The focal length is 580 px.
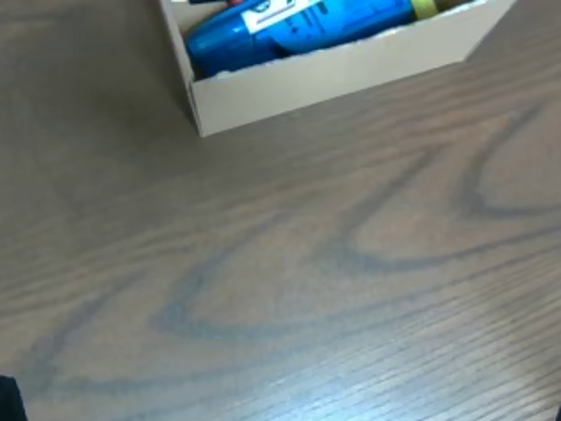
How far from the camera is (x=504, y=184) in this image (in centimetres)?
39.0

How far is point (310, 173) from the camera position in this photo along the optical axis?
38.3 centimetres

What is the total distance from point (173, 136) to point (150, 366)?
14.7 centimetres

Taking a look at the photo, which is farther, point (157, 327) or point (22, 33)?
point (22, 33)

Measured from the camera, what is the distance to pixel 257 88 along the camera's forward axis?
1.062ft

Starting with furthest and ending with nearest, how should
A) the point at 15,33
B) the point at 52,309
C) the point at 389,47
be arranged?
1. the point at 15,33
2. the point at 52,309
3. the point at 389,47

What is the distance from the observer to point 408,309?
37.3 cm

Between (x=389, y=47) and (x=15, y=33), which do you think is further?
(x=15, y=33)

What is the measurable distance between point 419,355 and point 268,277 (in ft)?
0.356

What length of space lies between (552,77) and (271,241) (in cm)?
23.1

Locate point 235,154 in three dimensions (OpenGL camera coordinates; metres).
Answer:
(-0.029, 0.037, -0.383)

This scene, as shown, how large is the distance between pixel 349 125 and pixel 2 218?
0.764 feet

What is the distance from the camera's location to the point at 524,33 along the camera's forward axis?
1.343 ft

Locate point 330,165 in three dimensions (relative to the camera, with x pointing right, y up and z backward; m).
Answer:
(0.033, 0.030, -0.385)

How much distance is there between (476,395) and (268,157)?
7.96 inches

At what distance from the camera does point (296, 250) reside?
0.375 m

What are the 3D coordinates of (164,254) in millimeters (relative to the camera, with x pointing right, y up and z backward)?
(-74, -28, -370)

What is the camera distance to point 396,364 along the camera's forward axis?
0.366 meters

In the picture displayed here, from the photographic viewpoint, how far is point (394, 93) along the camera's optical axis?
39.6 cm

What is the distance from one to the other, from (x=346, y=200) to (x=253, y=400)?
139 mm

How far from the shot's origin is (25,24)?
0.390m

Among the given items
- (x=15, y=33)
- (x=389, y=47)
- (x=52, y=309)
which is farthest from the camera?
(x=15, y=33)

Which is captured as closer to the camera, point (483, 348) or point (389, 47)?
point (389, 47)
